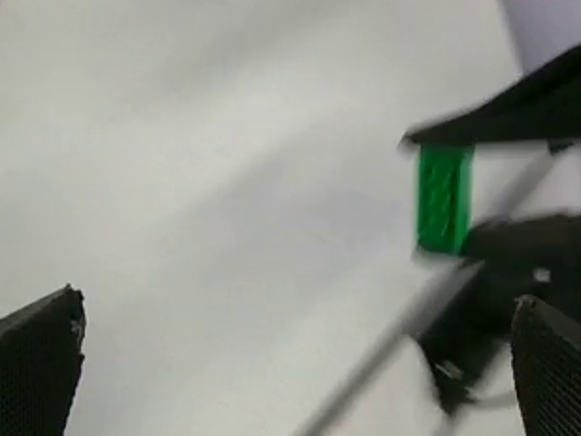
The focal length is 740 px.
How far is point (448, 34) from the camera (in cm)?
69.2
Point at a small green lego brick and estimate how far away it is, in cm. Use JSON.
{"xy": [446, 167], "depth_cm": 25.1}
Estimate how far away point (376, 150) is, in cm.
59.6
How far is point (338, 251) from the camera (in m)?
0.55
